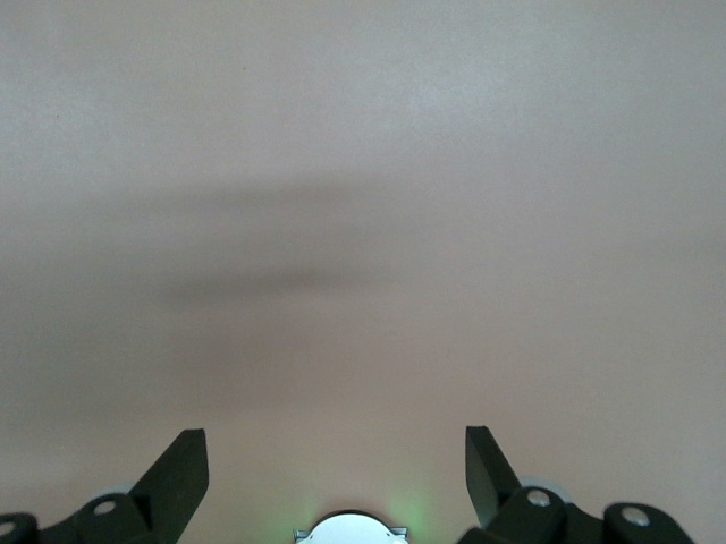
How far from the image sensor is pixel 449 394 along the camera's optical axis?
646mm

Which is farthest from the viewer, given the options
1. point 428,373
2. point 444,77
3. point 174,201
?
point 428,373

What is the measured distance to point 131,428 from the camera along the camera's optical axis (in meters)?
0.67

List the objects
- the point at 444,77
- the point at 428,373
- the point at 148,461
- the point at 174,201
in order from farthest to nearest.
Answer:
1. the point at 148,461
2. the point at 428,373
3. the point at 174,201
4. the point at 444,77

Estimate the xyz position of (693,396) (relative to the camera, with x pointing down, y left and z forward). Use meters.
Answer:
(0.181, -0.484, 0.642)

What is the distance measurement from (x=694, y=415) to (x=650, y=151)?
16.08 inches

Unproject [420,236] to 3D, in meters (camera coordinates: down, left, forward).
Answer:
(-0.049, -0.071, 0.573)

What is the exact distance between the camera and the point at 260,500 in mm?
713

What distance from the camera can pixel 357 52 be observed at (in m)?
0.51

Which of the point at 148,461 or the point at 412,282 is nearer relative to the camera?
the point at 412,282

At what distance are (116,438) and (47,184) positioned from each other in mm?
390

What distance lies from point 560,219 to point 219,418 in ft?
1.85

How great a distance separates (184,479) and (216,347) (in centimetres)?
52.2

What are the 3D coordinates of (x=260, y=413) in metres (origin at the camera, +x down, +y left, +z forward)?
(0.210, 0.159, 0.658)

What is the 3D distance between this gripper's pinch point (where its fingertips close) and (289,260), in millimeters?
437

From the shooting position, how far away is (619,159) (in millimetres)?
540

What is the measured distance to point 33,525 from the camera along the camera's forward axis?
100mm

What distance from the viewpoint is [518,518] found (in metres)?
0.10

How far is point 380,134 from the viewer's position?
1.747 feet

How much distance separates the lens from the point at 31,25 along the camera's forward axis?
0.50 meters

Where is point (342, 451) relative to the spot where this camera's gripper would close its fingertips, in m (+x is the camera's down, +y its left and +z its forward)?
(0.217, 0.026, 0.516)

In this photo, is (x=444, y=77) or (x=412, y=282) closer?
(x=444, y=77)

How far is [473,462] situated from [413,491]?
25.13 inches

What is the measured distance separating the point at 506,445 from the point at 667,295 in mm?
317

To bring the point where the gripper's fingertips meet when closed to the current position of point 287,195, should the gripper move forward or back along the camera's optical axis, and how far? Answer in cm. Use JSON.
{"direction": "forward", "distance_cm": 39.3}

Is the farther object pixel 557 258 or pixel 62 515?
pixel 62 515

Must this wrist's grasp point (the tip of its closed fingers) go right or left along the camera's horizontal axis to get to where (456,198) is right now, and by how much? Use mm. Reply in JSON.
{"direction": "right", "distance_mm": 126}
